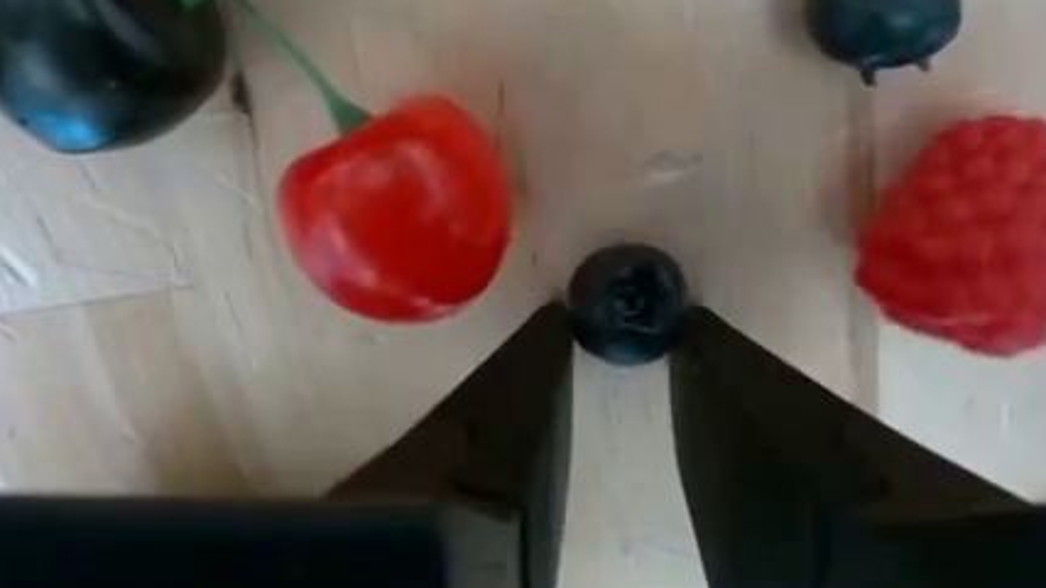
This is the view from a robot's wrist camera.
The breadth of the small dark berry is about 1.5 centimetres.
From the red cherry near [395, 209] to the raspberry near [978, 236] it is 6.2 centimetres.
The range from the camera to the red cherry near [395, 209] is 7.7 centimetres.
Measured from the camera, the blueberry is 8.1 centimetres away.
